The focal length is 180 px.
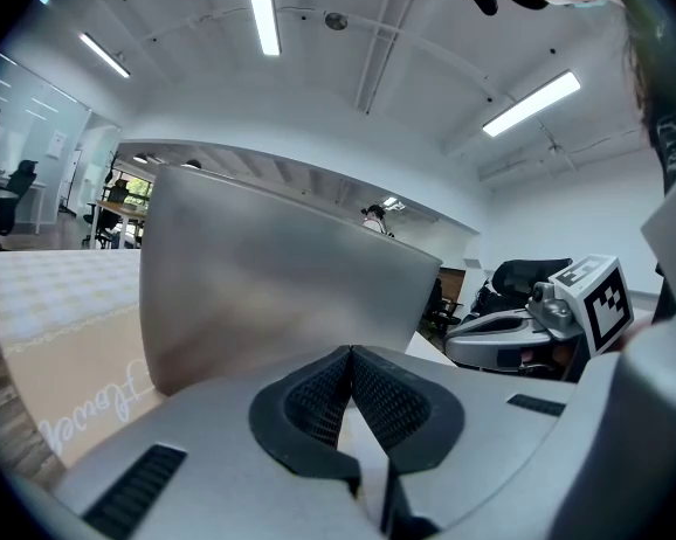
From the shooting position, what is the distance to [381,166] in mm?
2803

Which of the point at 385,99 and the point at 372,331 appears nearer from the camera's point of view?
the point at 372,331

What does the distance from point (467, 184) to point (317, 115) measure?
329.4 cm

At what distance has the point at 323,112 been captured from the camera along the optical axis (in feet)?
8.178

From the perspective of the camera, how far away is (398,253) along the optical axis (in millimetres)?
184

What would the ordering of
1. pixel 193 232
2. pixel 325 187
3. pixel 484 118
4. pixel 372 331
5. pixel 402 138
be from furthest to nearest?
1. pixel 325 187
2. pixel 402 138
3. pixel 484 118
4. pixel 372 331
5. pixel 193 232

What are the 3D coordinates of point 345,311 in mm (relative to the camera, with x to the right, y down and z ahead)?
(8, 44, 184)

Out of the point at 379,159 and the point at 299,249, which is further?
the point at 379,159

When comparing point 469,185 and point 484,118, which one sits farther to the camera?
point 469,185

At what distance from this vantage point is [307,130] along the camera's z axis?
2.560 m

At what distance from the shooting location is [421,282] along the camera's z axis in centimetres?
21.5

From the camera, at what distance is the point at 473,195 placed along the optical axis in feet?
9.913

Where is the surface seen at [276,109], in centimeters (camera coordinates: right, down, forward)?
(-114.5, -285.0, 239.8)

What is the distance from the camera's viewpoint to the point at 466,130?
2.112 meters

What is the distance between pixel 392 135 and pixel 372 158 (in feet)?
2.147

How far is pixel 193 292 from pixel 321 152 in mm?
3266

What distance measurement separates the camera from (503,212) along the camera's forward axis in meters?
2.791

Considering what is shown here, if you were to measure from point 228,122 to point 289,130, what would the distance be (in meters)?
1.219

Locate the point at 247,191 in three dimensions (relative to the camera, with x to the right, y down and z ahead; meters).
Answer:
(-0.071, -0.061, 0.123)

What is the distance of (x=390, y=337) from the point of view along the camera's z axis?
0.739ft

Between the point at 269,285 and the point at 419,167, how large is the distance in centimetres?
368.4

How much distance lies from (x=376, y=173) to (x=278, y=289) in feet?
10.695

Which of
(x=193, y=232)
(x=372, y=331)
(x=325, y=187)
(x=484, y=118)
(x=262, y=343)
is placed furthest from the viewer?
(x=325, y=187)
